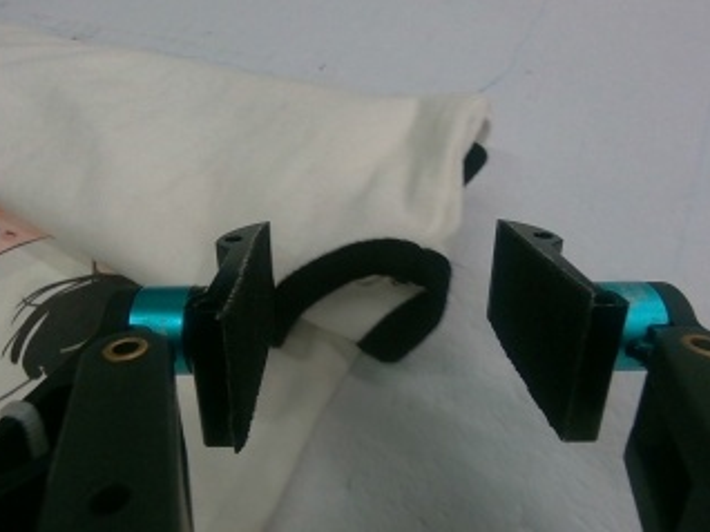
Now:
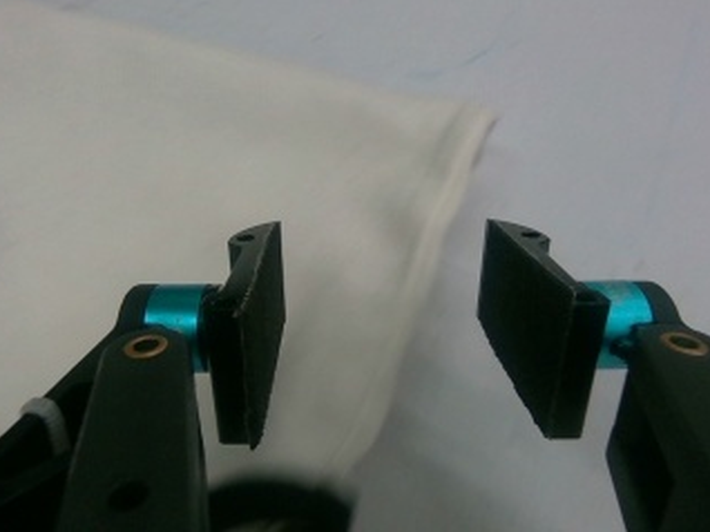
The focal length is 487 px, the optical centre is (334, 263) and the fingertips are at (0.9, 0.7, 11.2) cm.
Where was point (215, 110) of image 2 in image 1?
[210, 126]
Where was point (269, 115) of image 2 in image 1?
[266, 130]
